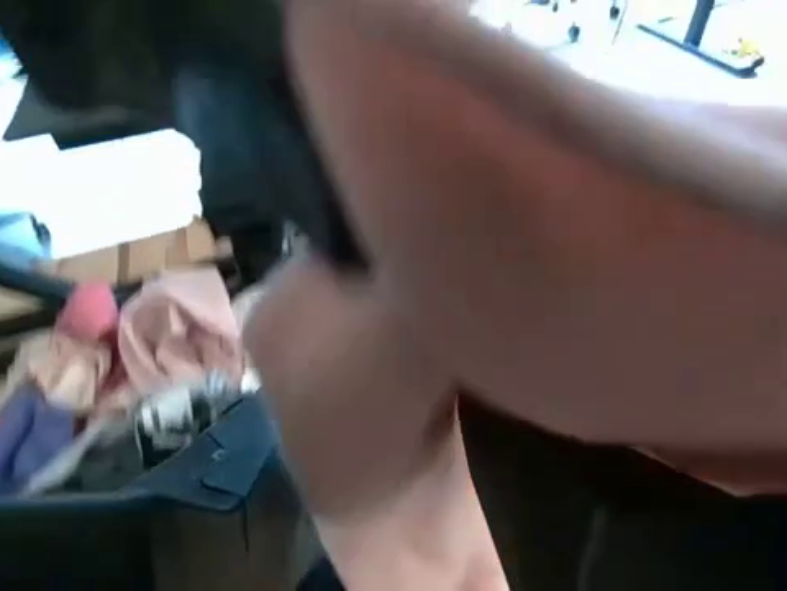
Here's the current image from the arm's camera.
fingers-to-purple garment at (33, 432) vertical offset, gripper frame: Down 200 millimetres.
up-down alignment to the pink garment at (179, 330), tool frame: Down 142 millimetres.
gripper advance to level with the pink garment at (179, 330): 339 millimetres.
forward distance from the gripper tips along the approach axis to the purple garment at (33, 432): 265 millimetres.
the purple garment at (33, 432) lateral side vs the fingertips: Left.
